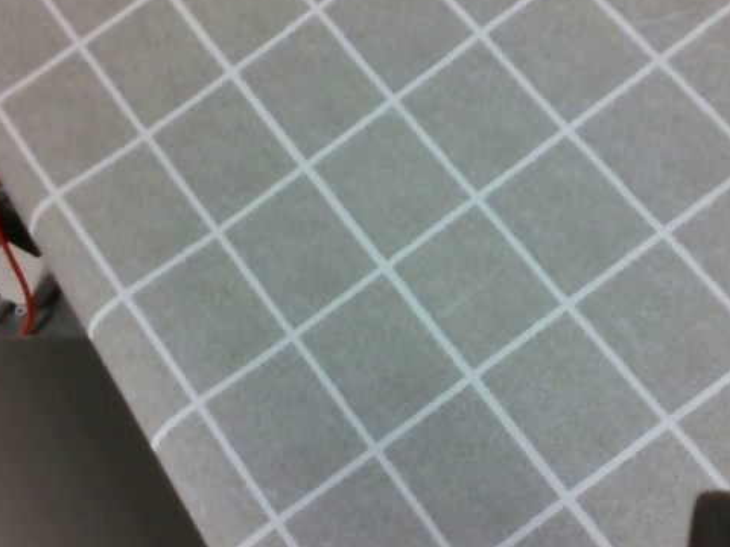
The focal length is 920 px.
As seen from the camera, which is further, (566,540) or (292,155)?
(292,155)

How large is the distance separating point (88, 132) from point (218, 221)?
63mm

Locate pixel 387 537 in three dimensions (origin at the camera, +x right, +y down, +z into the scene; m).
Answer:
(0.007, 0.083, 0.286)

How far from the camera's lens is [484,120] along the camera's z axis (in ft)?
1.053

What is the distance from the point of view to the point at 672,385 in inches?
11.20

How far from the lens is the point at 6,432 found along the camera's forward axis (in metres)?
0.663

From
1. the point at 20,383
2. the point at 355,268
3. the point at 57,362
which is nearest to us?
the point at 355,268

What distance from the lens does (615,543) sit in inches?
10.79

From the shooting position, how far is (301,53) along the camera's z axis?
0.341m

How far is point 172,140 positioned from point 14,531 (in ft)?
1.171

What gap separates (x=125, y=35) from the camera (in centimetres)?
35.6

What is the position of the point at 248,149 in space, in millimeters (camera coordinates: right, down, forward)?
(-41, -44, 333)

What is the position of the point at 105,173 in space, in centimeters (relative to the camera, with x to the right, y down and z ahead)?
(-9.4, -3.6, 34.0)

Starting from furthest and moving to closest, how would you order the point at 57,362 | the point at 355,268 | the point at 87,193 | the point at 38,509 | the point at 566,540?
the point at 57,362 → the point at 38,509 → the point at 87,193 → the point at 355,268 → the point at 566,540

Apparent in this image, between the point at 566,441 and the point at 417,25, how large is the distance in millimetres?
157

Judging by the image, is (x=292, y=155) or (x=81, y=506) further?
(x=81, y=506)

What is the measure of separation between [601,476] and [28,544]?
42.9 cm

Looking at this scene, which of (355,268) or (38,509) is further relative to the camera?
(38,509)

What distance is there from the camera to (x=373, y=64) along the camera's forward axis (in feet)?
1.097

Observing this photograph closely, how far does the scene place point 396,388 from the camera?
299mm

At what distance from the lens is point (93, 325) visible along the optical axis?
32.6 centimetres

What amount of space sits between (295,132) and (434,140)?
1.96 inches

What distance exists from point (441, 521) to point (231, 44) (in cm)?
18.8
